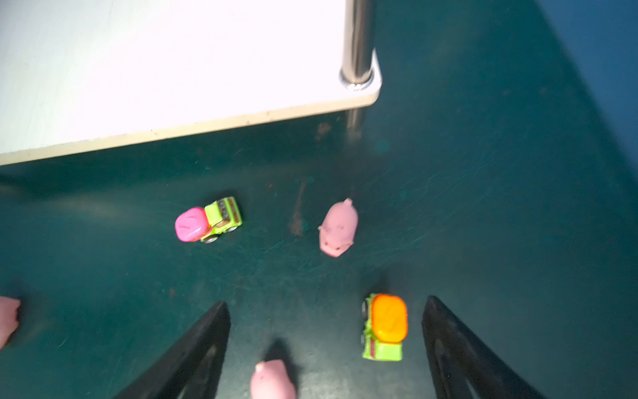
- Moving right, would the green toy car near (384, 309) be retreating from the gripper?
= yes
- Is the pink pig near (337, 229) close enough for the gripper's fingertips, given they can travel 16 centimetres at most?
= yes
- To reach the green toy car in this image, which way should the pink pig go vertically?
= down
